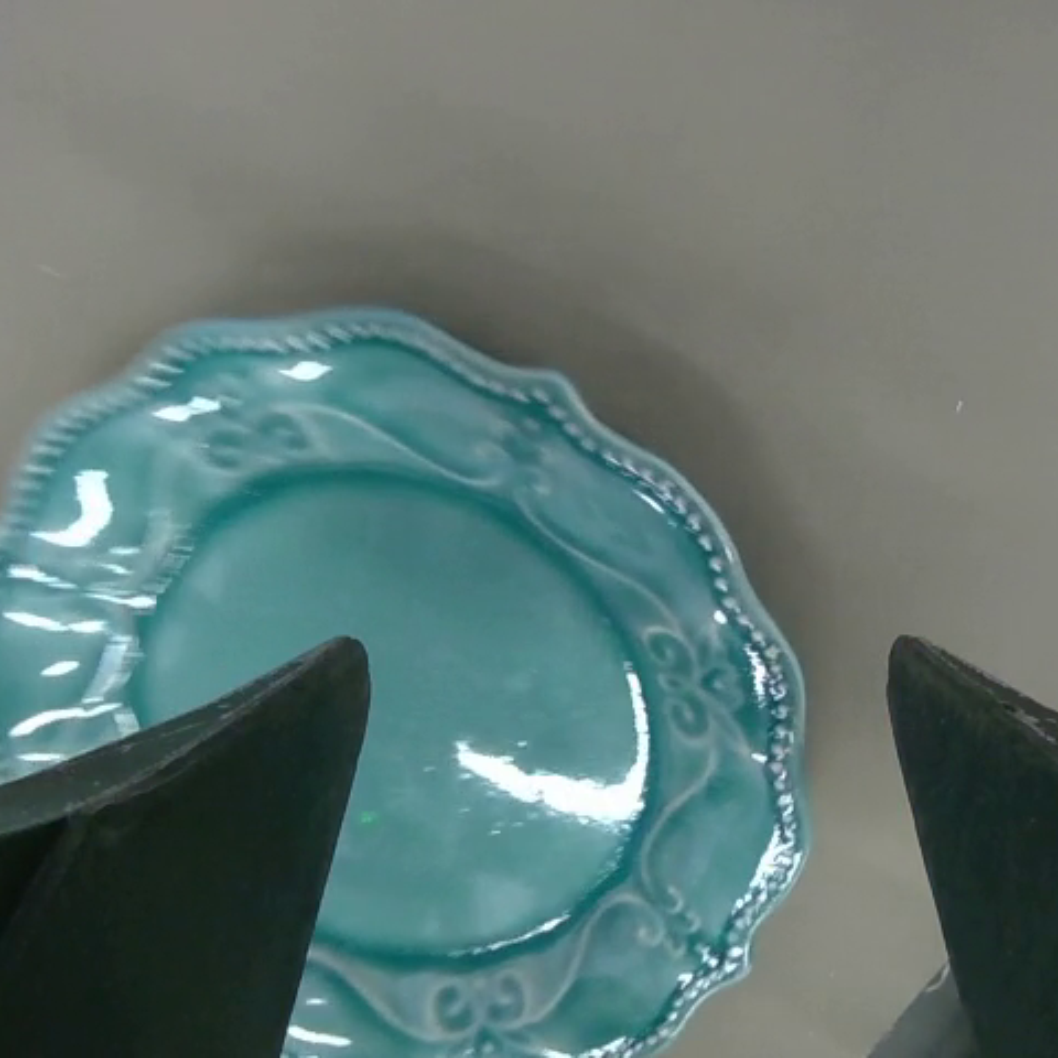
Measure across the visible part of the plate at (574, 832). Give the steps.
Real span ≈ 19.7 cm
Opposite edges: (83, 397), (721, 983)
Apparent span = √((721 - 83)² + (983 - 397)²) = 866 px
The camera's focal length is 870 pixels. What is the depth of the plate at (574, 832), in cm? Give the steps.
Depth = focal length · real span / apparent span = 870 · 19.7 / 866 = 19.8 cm
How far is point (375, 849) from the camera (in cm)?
22.4
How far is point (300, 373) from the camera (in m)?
0.177
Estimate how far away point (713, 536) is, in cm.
17.2
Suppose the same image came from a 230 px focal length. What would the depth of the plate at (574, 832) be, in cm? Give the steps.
Depth = focal length · real span / apparent span = 230 · 19.7 / 866 = 5.2 cm
